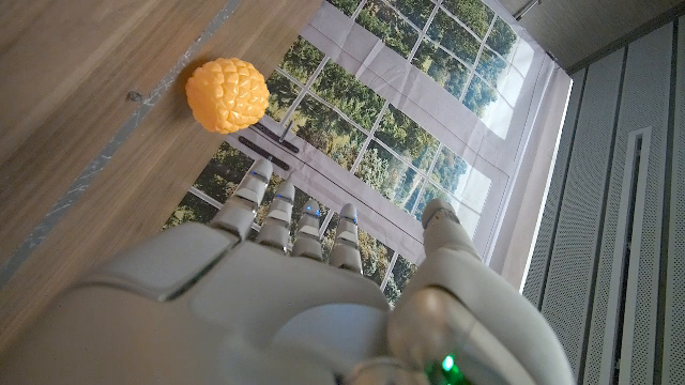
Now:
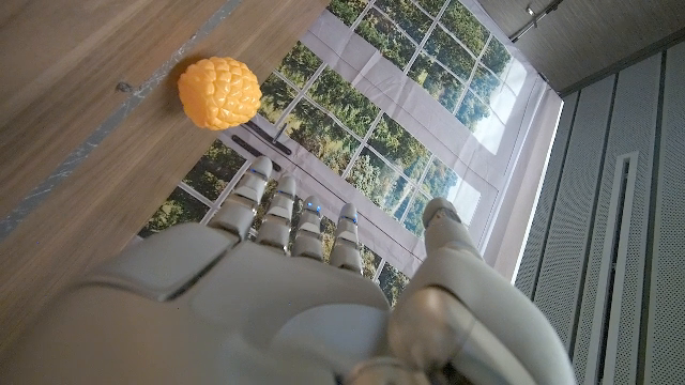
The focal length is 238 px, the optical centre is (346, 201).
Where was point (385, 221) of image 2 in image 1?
[396, 214]
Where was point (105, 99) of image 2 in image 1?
[116, 110]
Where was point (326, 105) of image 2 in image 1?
[331, 99]
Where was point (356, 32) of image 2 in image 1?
[357, 22]
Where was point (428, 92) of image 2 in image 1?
[433, 79]
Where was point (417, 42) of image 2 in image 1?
[420, 28]
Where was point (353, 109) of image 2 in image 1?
[358, 102]
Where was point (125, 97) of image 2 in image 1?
[136, 106]
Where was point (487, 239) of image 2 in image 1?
[498, 228]
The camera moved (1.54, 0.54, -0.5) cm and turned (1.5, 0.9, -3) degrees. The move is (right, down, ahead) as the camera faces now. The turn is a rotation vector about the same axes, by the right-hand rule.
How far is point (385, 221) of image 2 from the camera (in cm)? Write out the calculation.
Same point in image 1: (396, 214)
Lens distortion: small
Without the rotation = (396, 214) rotated by (-1.5, -0.9, 3) degrees = (391, 223)
Parallax in x = 391 - 385 = 6 px, too small to triangulate
Depth ~ 63.0 cm
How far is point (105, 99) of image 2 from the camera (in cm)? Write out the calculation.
Same point in image 1: (116, 110)
Lens distortion: small, but non-square pixels can throw off triangulation
Depth ~ 22.8 cm
